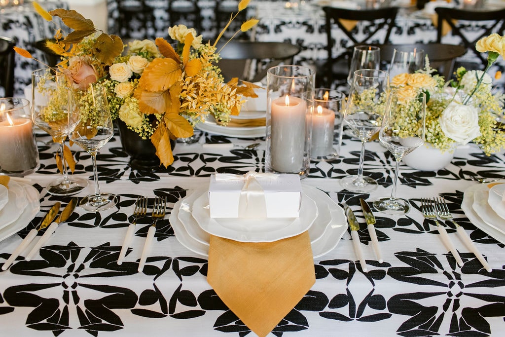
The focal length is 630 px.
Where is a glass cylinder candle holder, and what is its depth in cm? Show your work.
Position in the image: (289, 119)
Edges: (287, 172), (291, 65)
Size in pixels = √((291 - 287)² + (172 - 65)²) = 107 px
Real size ≈ 20.3 cm
Distance from the camera = focal length · real size / size in pixels = 630 · 20.3 / 107 = 119.5 cm
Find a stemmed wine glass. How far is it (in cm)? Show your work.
Position in the image: (54, 121)
Edges: (45, 67), (68, 195)
Size in pixels = √((68 - 45)² + (195 - 67)²) = 130 px
Real size ≈ 23.4 cm
Distance from the camera = focal length · real size / size in pixels = 630 · 23.4 / 130 = 113.4 cm
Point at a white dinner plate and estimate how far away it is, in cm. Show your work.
Position in the image: (316, 245)
Edges: (174, 231), (347, 227)
Size in pixels = √((347 - 174)² + (231 - 227)²) = 173 px
Real size ≈ 28.2 cm
Distance from the camera = focal length · real size / size in pixels = 630 · 28.2 / 173 = 102.7 cm
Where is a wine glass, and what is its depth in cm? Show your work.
Position in the image: (91, 136)
Edges: (90, 85), (98, 210)
Size in pixels = √((98 - 90)² + (210 - 85)²) = 125 px
Real size ≈ 22.1 cm
Distance from the camera = focal length · real size / size in pixels = 630 · 22.1 / 125 = 111.4 cm
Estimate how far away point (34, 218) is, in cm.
107.6
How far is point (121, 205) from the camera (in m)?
1.134
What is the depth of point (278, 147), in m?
1.213
